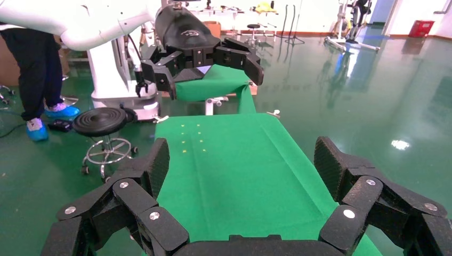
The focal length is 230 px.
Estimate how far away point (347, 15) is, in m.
4.309
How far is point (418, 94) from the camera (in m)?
2.645
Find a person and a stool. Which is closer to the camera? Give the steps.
Person: pixel (32, 69), depth ≈ 158.6 cm
Stool: pixel (101, 121), depth ≈ 133.9 cm
Depths: 133.9 < 158.6
Closer to the camera: stool
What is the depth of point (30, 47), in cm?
153.0
